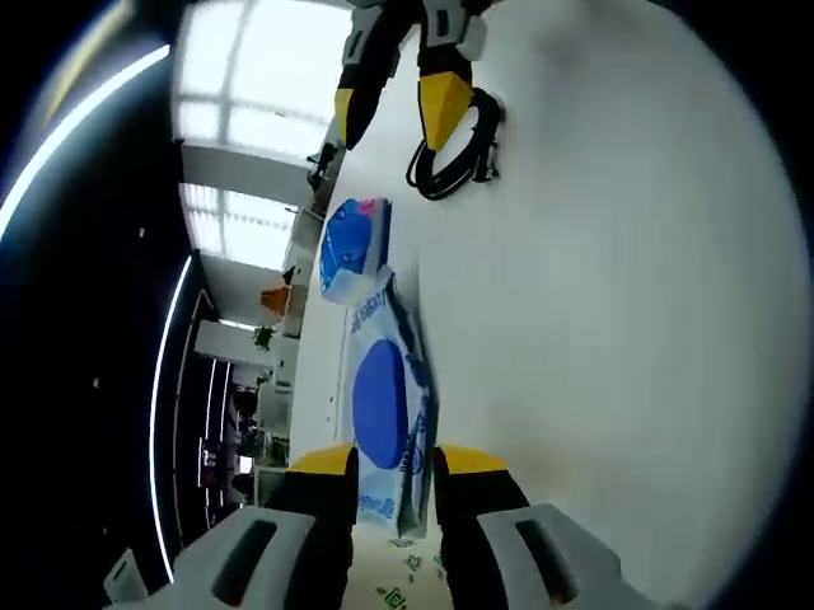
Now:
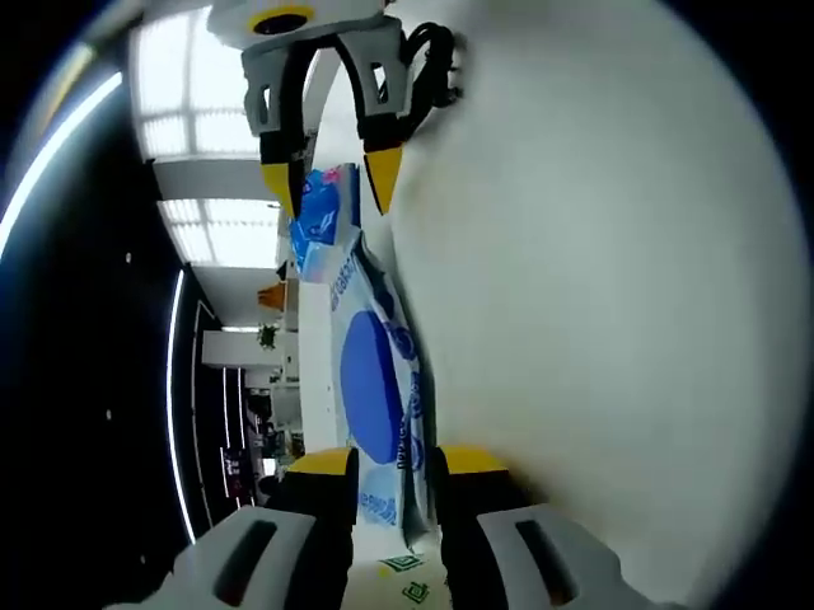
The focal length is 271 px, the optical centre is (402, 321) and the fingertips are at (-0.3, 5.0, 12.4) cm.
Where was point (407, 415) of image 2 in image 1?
[413, 430]
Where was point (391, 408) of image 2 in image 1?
[399, 424]
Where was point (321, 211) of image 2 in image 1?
[354, 240]
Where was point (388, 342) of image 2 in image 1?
[404, 371]
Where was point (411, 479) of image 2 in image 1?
[410, 481]
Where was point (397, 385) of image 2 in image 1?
[406, 406]
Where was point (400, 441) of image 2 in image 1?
[404, 450]
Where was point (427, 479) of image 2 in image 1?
[425, 480]
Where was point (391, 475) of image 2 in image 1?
[391, 478]
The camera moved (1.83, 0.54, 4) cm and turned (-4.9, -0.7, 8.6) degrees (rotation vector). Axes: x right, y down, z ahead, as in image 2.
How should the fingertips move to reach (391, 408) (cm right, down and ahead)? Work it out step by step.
In image 1: (399, 424)
Lens distortion: too large to triangulate
Depth ≈ 16.6 cm
Right of the camera ≈ -0.7 cm
Down from the camera ≈ 5.5 cm
Offset = (right, down, depth) - fingertips = (-0.7, 5.5, 16.6) - (-0.3, 5.0, 12.4) = (-0.4, 0.5, 4.2) cm
Is that point where the fingertips would close? no
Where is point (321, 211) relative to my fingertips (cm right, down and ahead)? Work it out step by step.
In image 1: (354, 240)
Lens distortion: too large to triangulate
Depth ≈ 27.8 cm
Right of the camera ≈ -9.2 cm
Down from the camera ≈ -12.5 cm
Offset = (right, down, depth) - fingertips = (-9.2, -12.5, 27.8) - (-0.3, 5.0, 12.4) = (-8.9, -17.5, 15.4) cm
Is that point where the fingertips would close? no
